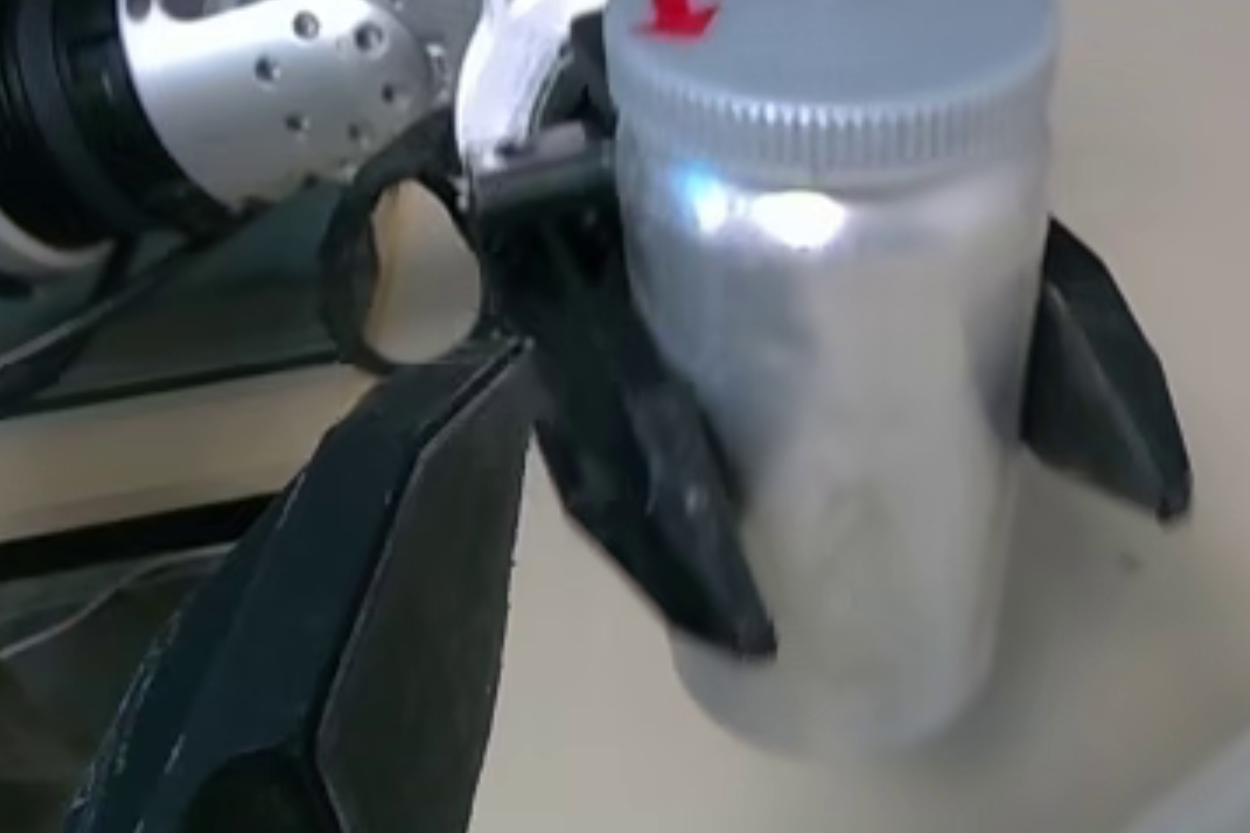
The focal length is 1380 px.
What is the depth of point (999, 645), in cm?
33.4
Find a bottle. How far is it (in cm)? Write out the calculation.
Location: (845, 414)
Opposite edges: (646, 327), (1031, 327)
Size in the image = 1031 − 646 = 385 px
Real size ≈ 4.9 cm
Depth = focal length × real size ÷ size in the image = 1380 × 4.9 ÷ 385 = 17.6 cm
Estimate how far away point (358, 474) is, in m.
0.096
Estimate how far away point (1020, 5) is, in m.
0.160
